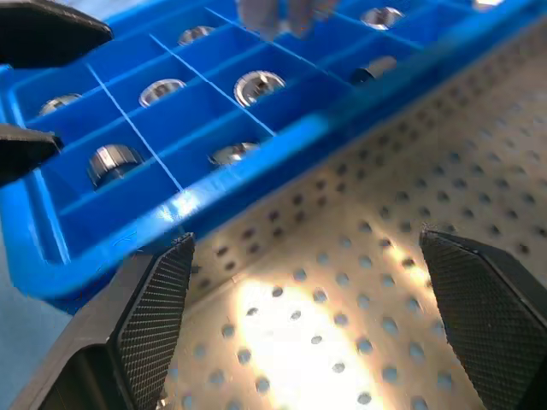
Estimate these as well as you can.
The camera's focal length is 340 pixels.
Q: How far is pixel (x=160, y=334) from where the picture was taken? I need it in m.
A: 0.074
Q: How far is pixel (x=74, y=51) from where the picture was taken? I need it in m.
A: 0.151
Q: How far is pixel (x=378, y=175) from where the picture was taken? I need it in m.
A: 0.200
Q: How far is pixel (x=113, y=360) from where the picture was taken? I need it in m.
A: 0.056
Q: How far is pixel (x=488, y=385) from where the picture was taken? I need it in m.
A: 0.069
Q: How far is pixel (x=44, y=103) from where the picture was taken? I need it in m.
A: 0.267
